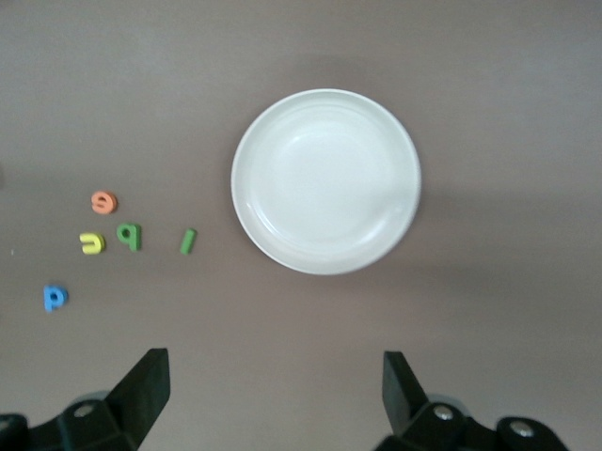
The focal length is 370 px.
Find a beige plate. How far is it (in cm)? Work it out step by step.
Location: (326, 181)
Edge pixels: (230, 182), (420, 182)
Size in the image = 420 - 230 = 190 px
Physical size ≈ 19.9 cm
Distance from the camera = focal length × physical size / size in the image = 370 × 19.9 / 190 = 38.8 cm
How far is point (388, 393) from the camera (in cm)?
14.1
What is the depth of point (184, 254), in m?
0.437
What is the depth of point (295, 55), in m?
0.375
